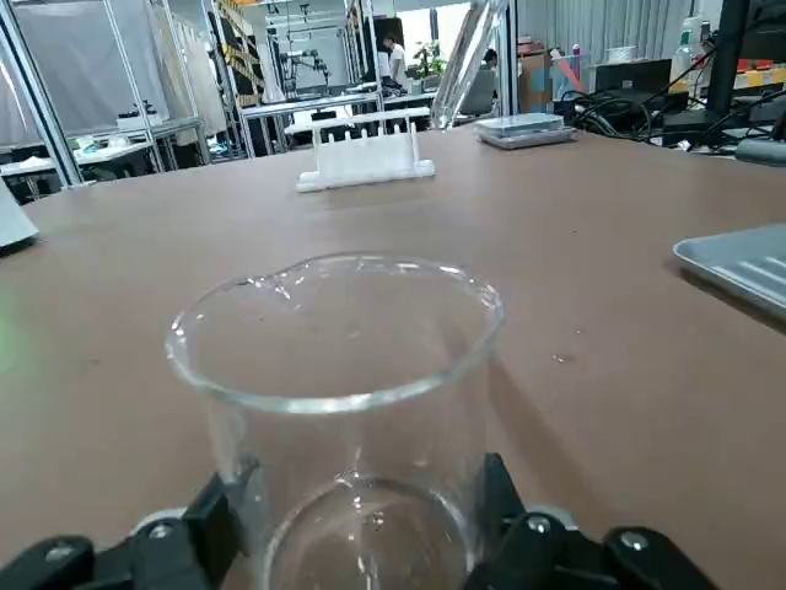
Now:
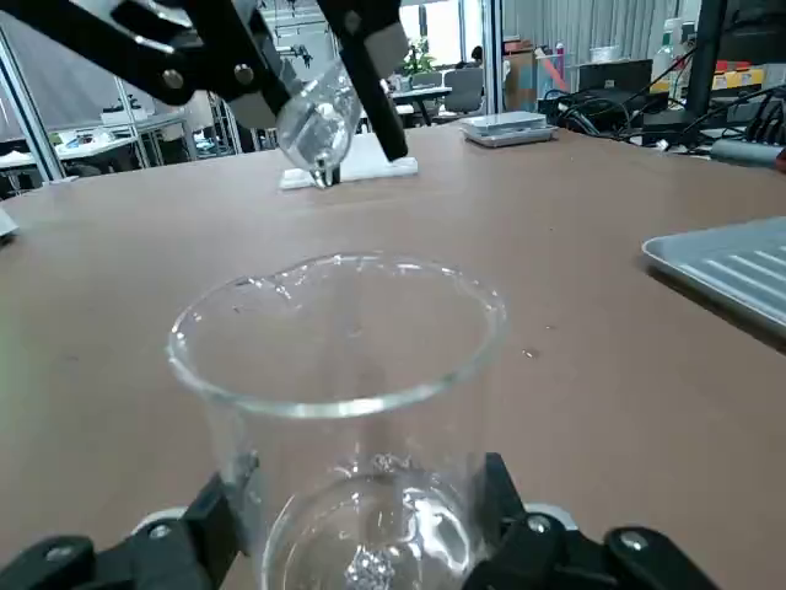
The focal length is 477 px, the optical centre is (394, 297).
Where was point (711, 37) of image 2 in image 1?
[733, 36]
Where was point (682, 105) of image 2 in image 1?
[702, 104]
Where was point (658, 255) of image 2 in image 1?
[691, 257]
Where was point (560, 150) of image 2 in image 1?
[579, 151]
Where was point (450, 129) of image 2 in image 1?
[465, 131]
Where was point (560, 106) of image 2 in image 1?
[577, 107]
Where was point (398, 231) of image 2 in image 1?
[418, 234]
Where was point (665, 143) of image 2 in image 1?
[686, 143]
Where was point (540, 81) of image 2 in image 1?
[556, 82]
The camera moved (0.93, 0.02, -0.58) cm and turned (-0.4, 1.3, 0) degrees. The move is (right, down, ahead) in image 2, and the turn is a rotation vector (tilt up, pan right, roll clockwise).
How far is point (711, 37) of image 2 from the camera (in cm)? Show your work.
Match in image 1: (733, 36)
Lens distortion: small
Corrected for the turn = (733, 36) rotated by (0.4, -1.3, 0) degrees = (718, 36)
Disparity in x = 718 − 711 = 7 px, too small to triangulate
Depth ≈ 90.1 cm
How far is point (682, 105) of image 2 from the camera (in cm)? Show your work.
Match in image 1: (702, 104)
Lens distortion: small
Corrected for the turn = (702, 104) rotated by (0.4, -1.3, 0) degrees = (688, 103)
Disparity in x = 688 − 682 = 6 px, too small to triangulate
Depth ≈ 97.3 cm
